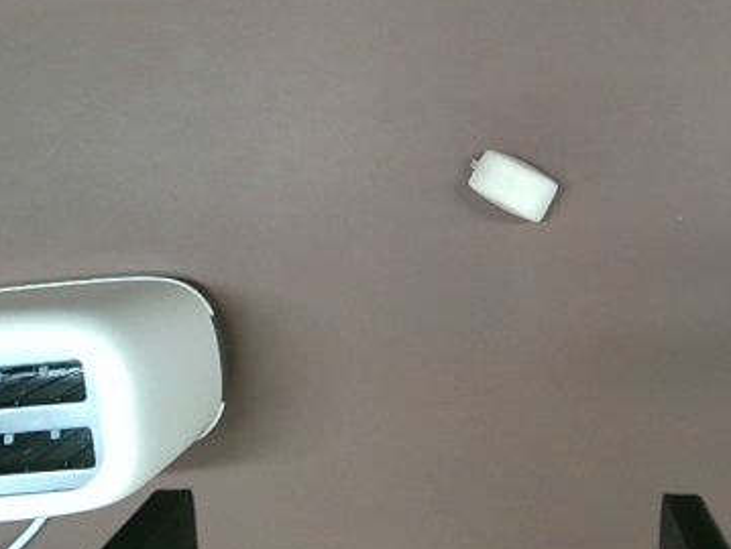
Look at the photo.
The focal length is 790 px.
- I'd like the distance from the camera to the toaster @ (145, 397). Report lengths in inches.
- roughly 20.4 in
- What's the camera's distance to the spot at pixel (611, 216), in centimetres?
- roughly 59.9 cm
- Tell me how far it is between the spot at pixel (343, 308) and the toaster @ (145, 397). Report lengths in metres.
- roughly 0.176 m
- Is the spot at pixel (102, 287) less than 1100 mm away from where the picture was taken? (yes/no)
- yes
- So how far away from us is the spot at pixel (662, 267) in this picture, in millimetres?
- roughly 598 mm
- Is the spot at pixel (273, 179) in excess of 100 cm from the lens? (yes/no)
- no
